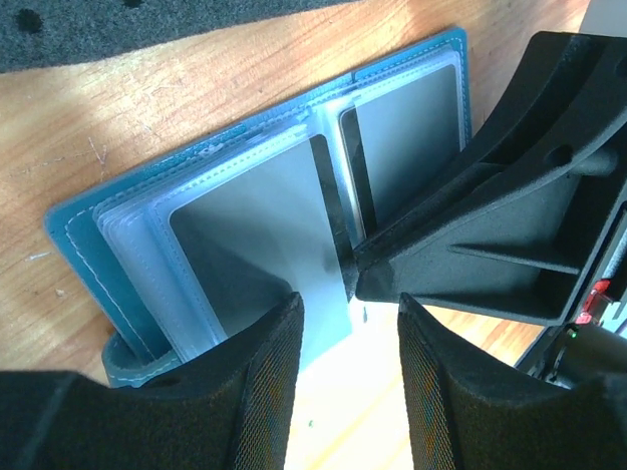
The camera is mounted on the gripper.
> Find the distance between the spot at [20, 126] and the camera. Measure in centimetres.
About 10.2 centimetres.
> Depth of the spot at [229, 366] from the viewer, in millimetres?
About 81 millimetres.
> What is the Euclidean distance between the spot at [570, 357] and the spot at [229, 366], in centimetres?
About 36.9 centimetres.
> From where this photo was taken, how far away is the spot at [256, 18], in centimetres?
About 11.2 centimetres.
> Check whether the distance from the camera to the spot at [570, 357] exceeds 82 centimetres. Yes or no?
No.
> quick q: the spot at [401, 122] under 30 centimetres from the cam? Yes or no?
Yes.
